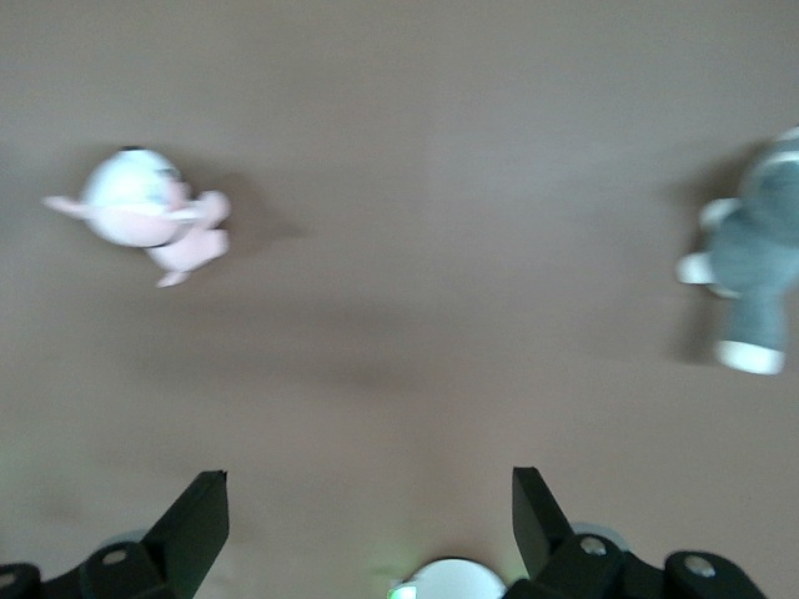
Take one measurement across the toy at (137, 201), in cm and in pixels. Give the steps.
Actual size ~ 18.3 cm
Endpoints: (95, 171), (215, 257)
Size in pixels = sqrt((215 - 95)**2 + (257 - 171)**2) = 148 px
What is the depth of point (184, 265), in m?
0.658
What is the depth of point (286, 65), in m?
0.650
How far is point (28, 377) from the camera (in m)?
0.777
